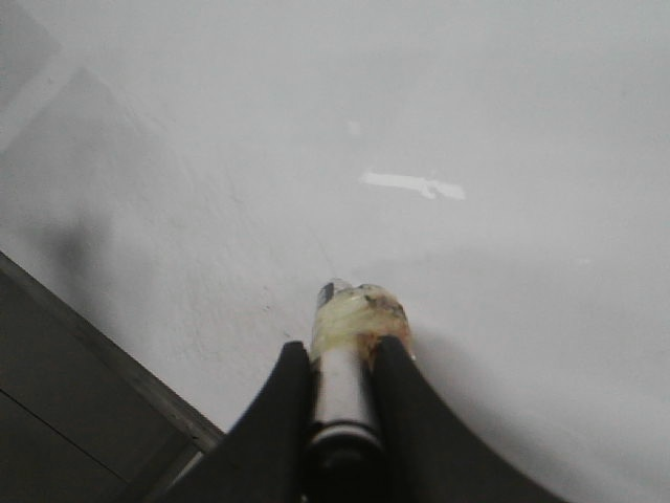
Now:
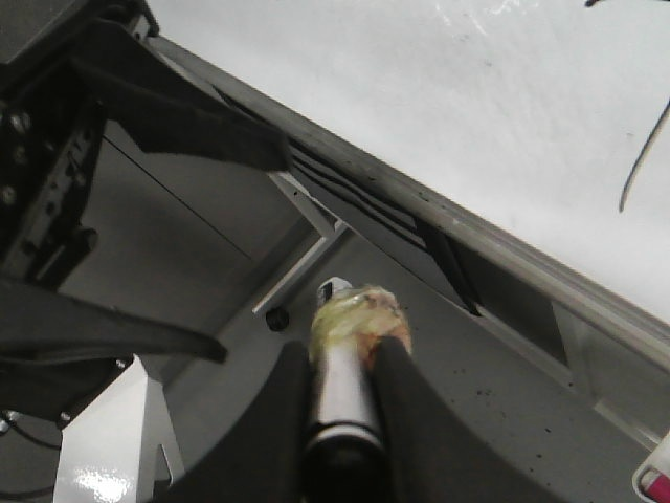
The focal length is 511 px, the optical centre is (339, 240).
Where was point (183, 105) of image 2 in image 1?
moved
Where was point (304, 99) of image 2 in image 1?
[134, 342]
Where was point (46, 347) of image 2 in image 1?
moved
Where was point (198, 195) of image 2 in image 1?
[56, 410]
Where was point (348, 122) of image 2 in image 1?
[174, 371]
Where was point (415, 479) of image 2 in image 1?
on the gripper
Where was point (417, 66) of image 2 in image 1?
[230, 327]
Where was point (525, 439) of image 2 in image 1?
out of view
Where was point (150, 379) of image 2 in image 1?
out of view
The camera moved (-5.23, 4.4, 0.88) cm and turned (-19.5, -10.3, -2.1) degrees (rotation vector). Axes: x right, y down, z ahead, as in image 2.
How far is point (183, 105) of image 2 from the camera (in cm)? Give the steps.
Same point in image 1: it moved, so can't triangulate
Depth by eye ≈ 17.9 cm
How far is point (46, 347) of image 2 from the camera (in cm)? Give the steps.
Same point in image 1: it moved, so can't triangulate
Depth by eye ≈ 15.1 cm
